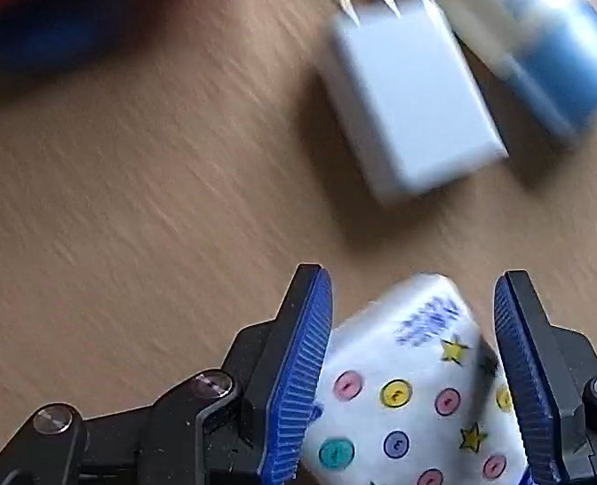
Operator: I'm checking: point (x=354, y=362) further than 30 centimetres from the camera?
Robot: no
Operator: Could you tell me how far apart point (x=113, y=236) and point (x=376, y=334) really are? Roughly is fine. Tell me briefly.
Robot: roughly 8 centimetres
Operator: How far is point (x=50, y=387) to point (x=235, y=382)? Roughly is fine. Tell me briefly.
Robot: Roughly 8 centimetres.
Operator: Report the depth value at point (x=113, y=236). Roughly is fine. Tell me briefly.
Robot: The depth is 15 centimetres.
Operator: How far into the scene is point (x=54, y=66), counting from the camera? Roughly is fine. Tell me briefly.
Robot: Roughly 15 centimetres.
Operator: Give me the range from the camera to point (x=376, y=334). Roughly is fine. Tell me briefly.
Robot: Looks like 13 centimetres.
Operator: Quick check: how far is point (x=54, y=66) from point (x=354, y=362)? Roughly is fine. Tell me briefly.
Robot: Just about 12 centimetres.
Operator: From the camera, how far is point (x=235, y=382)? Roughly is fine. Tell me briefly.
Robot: Its depth is about 9 centimetres.
